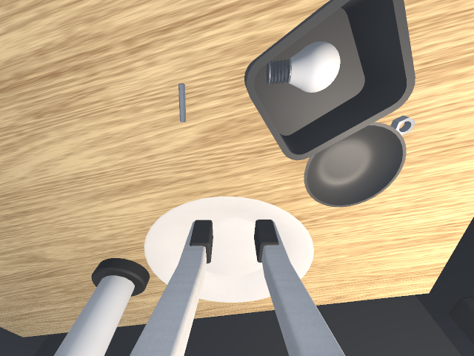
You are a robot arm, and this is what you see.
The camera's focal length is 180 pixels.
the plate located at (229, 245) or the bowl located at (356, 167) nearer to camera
The bowl.
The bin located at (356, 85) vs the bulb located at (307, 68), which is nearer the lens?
The bulb.
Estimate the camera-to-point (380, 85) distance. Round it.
Approx. 0.15 metres.
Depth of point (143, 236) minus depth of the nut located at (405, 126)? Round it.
Approx. 0.09 metres.
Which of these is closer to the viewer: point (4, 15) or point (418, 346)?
Point (4, 15).
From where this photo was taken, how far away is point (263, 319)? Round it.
Approx. 0.45 metres.
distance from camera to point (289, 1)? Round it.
Approx. 0.14 metres.
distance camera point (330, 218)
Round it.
Approx. 0.26 metres.
